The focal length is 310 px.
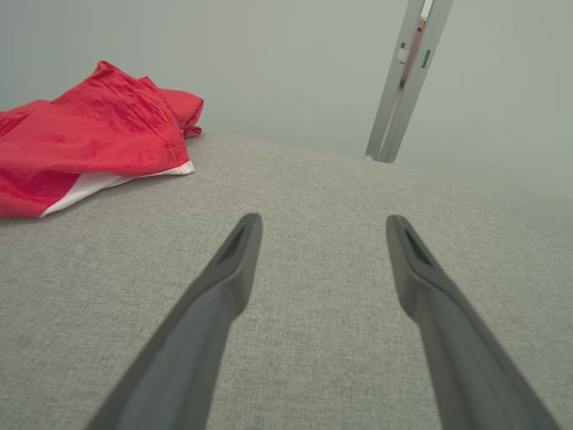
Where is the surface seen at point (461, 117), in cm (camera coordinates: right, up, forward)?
(40.3, 22.6, 67.1)

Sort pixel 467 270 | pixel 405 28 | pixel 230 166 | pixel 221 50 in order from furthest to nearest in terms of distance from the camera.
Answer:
pixel 221 50
pixel 405 28
pixel 230 166
pixel 467 270

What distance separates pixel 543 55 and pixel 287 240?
70.9cm

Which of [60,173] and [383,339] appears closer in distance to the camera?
[383,339]

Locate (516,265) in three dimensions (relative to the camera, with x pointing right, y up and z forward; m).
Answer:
(0.224, -0.050, 0.282)

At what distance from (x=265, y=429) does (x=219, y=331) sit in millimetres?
129

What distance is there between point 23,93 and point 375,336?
961 mm

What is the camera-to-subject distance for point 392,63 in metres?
0.636

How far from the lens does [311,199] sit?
1.084ft

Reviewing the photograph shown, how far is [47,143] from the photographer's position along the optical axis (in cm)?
29.0

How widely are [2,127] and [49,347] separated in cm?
26.9

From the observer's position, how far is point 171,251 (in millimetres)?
253

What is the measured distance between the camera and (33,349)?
18.9 centimetres

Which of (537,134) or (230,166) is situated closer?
(230,166)

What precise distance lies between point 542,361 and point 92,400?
0.292 meters

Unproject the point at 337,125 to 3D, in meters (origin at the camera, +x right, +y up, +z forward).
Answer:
(0.123, 0.215, 0.729)

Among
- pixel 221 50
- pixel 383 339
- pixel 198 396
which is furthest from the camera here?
pixel 221 50

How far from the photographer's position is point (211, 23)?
0.635 metres

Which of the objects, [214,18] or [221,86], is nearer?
[214,18]

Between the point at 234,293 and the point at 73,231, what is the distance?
0.239m

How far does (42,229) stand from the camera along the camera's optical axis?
0.260 m

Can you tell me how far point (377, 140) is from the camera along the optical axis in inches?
29.14

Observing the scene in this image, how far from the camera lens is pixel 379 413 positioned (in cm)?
17.7
